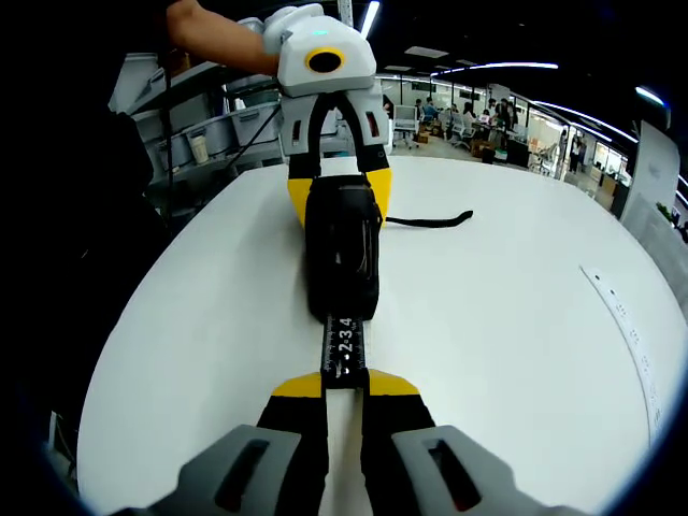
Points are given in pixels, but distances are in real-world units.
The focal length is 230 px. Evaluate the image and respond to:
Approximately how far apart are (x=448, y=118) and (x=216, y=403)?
568.6 cm

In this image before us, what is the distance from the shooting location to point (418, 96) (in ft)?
14.69

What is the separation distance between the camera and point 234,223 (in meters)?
0.29

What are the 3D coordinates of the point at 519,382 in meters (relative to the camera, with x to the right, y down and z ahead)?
(0.115, 0.078, 0.104)

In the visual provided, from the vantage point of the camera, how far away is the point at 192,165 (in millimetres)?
1007

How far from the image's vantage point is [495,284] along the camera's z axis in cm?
17.4

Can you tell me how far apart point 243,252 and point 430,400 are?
225 millimetres

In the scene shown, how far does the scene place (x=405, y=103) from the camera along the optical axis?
4.69m

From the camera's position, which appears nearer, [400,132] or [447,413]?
[447,413]

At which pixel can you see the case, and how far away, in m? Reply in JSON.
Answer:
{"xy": [342, 261], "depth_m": 0.132}

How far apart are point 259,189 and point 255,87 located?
2142 millimetres

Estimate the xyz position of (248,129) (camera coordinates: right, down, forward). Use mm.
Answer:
(-557, -770, 1035)

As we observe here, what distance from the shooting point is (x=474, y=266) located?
0.19m

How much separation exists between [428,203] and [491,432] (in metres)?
0.28

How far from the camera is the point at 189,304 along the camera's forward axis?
0.570 feet

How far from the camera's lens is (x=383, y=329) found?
0.15 m

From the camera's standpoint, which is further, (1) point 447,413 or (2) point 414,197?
(2) point 414,197

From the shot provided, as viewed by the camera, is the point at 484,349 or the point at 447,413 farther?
the point at 484,349
